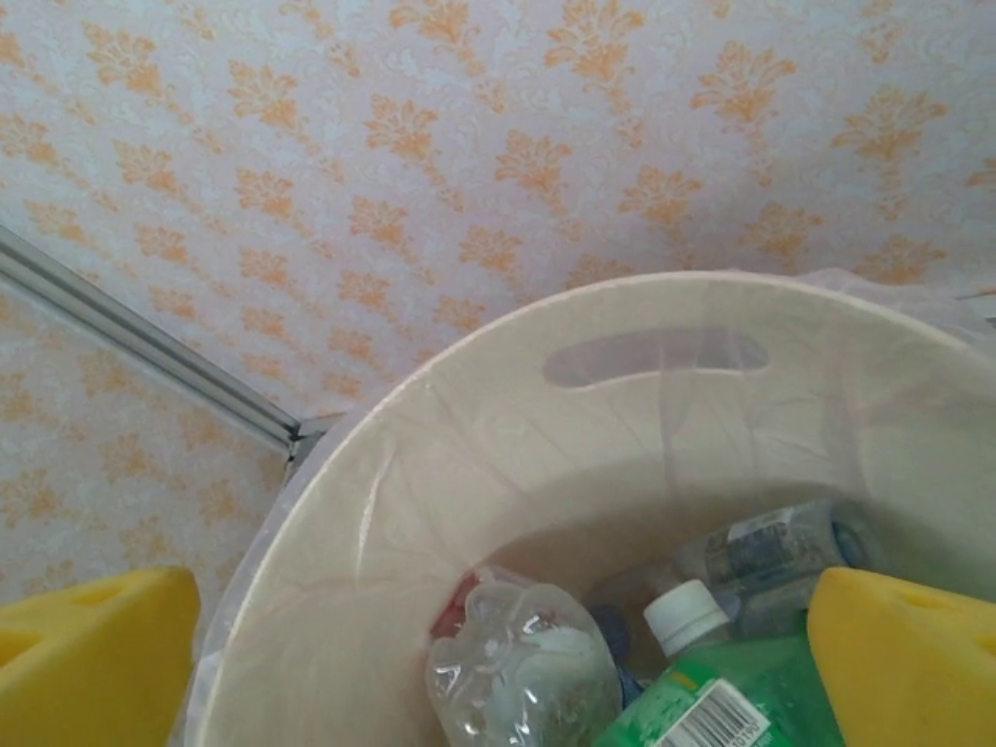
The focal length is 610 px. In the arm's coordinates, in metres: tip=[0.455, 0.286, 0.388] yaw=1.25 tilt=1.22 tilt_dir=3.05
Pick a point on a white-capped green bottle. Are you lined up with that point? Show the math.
White-capped green bottle: pixel (716, 702)
Spot straight below the gripper: (713, 718)
Error right in the picture ~ 0.001 m
Error up in the picture ~ 0.003 m
Picture right, in the arm's axes = (cos(yaw), sin(yaw)) = (cos(1.25), sin(1.25)) = (0.315, 0.949)
Picture up, in the arm's axes = (-sin(yaw), cos(yaw)) = (-0.949, 0.315)
Move = error right * picture right + error up * picture up = 0.001 * (0.315, 0.949) + 0.003 * (-0.949, 0.315) = (-0.003, 0.002) m
Goal = tip + move = (0.455, 0.286) + (-0.003, 0.002) = (0.452, 0.288) m
Length of the move = sqrt((-0.003)**2 + 0.002**2) = 0.004 m
Lined up (within 0.02 m)? 0.004 < 0.02, so yes
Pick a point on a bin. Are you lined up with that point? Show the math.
Bin: pixel (514, 452)
Spot straight below the gripper: (713, 718)
Error right in the picture ~ -0.070 m
Error up in the picture ~ 0.116 m
Picture right, in the arm's axes = (cos(yaw), sin(yaw)) = (cos(1.25), sin(1.25)) = (0.315, 0.949)
Picture up, in the arm's axes = (-sin(yaw), cos(yaw)) = (-0.949, 0.315)
Move = error right * picture right + error up * picture up = -0.070 * (0.315, 0.949) + 0.116 * (-0.949, 0.315) = (-0.132, -0.030) m
Goal = tip + move = (0.455, 0.286) + (-0.132, -0.030) = (0.323, 0.256) m
Length of the move = sqrt((-0.132)**2 + (-0.030)**2) = 0.135 m
Lined up (within 0.02 m)? 0.135 >= 0.02, so no
